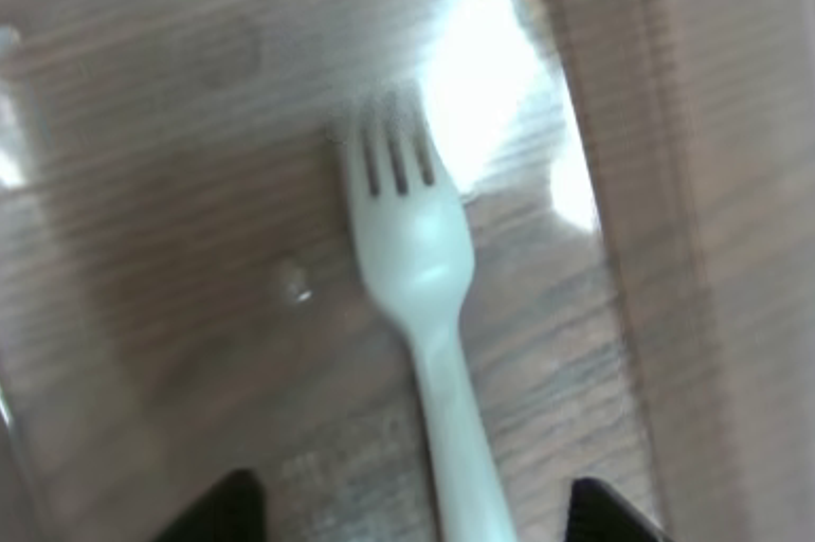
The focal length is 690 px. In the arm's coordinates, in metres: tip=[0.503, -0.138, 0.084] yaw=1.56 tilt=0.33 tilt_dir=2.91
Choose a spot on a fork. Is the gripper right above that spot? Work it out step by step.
Fork: at (407, 217)
Where the gripper would land: (389, 341)
Gap right in the image ≈ 0.005 m
Gap up in the image ≈ 0.033 m
Image right, in the arm's axes = (cos(yaw), sin(yaw)) = (cos(1.56), sin(1.56)) = (0.011, 1.000)
Image up, in the arm's axes = (-sin(yaw), cos(yaw)) = (-1.000, 0.011)
Move = gap right × image right + gap up × image up = 0.005 × (0.011, 1.000) + 0.033 × (-1.000, 0.011) = (-0.033, 0.005) m
Goal = tip + move = (0.503, -0.138) + (-0.033, 0.005) = (0.470, -0.133) m
Length of the move = √((-0.033)² + 0.005²) = 0.033 m
Lined up (within 0.02 m)? 0.033 ≥ 0.02, so no
